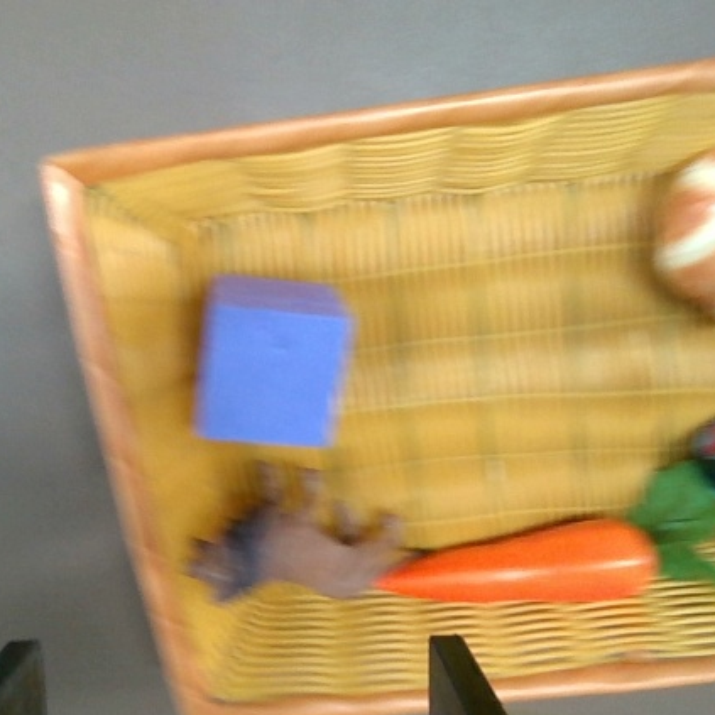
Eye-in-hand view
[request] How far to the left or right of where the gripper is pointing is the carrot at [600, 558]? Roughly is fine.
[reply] 0.18 m to the right.
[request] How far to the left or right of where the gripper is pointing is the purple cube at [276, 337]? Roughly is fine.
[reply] 0.01 m to the right.
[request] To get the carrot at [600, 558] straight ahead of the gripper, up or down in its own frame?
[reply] Down.
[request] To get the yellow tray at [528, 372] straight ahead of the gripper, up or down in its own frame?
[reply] Up.
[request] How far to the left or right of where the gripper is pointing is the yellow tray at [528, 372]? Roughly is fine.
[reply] 0.14 m to the right.
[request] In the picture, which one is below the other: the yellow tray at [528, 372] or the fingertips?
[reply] The fingertips.
